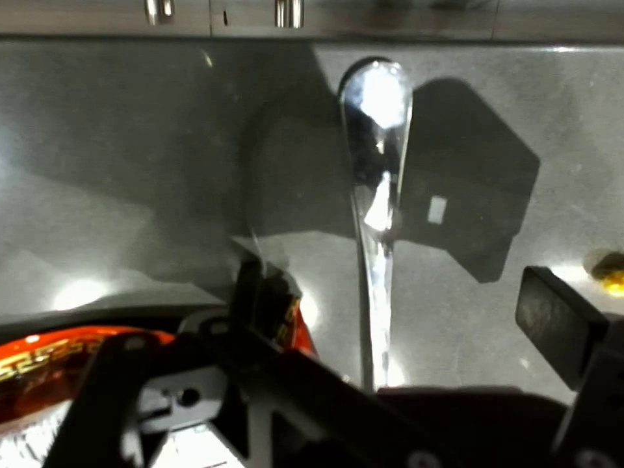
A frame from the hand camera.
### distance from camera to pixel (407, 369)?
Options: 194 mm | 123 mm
194 mm

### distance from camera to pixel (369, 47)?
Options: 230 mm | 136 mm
136 mm

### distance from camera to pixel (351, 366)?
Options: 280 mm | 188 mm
188 mm

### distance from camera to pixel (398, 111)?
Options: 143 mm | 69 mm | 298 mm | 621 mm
143 mm

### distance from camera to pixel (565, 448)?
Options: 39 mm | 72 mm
72 mm

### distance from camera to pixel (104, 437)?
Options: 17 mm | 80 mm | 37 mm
80 mm

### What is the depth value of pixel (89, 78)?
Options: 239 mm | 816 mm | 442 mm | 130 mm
130 mm

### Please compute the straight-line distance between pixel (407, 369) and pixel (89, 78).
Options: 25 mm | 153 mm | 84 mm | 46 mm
153 mm

